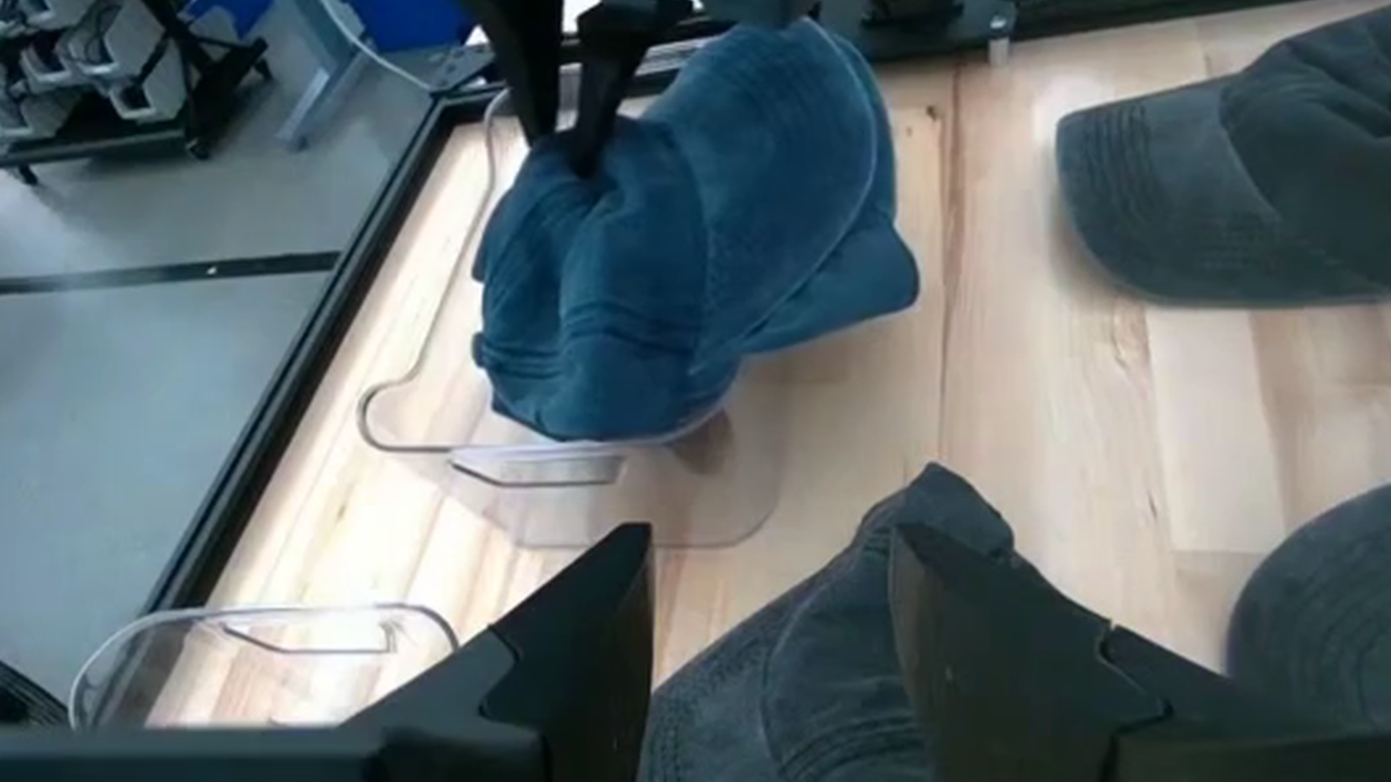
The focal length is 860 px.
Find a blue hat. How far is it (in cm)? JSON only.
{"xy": [678, 264], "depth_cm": 32.5}
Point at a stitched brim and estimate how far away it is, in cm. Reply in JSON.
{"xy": [1186, 238], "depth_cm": 38.8}
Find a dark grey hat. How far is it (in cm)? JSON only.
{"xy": [1315, 177], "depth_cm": 36.1}
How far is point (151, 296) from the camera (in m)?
2.357
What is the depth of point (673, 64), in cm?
60.6
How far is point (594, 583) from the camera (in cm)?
8.5
